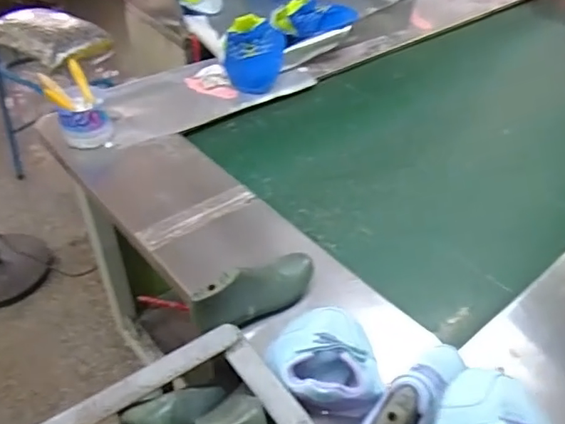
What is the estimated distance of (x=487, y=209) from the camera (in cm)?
113.1

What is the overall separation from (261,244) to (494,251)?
1.542 feet

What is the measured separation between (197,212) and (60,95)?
0.386 metres

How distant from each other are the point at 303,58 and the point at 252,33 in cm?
17.4

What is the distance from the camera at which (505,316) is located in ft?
2.799

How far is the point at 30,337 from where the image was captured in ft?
5.275

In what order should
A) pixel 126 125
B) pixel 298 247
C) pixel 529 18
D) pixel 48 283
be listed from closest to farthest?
1. pixel 298 247
2. pixel 126 125
3. pixel 48 283
4. pixel 529 18

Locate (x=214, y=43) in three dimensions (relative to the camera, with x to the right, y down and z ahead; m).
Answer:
(-0.191, -0.470, 1.518)

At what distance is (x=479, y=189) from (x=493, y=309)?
363mm

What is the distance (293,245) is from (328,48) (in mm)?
805

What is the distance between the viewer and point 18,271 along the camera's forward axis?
1688mm

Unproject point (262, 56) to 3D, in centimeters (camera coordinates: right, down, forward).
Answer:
(-5.1, -40.7, 141.6)

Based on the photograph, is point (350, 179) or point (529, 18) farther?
point (529, 18)

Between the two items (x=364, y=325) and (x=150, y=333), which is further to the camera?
(x=150, y=333)

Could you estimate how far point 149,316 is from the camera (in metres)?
1.585

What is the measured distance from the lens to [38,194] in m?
2.252

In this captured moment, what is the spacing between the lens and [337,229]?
1047 millimetres

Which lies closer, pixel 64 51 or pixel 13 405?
pixel 13 405

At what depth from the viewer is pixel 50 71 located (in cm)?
174.3

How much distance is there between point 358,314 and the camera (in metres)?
0.877

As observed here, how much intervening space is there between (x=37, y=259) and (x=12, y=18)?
2.779 ft

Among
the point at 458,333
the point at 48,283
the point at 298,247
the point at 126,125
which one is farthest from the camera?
the point at 48,283

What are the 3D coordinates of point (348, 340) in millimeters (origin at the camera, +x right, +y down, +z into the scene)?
(97, 188, 774)
